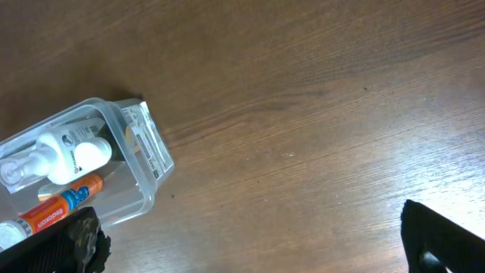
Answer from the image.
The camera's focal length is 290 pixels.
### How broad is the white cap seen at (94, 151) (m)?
~0.036 metres

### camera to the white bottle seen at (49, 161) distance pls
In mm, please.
~300 millimetres

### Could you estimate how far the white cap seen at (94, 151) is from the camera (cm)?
~28.6 centimetres

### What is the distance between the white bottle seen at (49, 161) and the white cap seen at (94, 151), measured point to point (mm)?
~57 millimetres

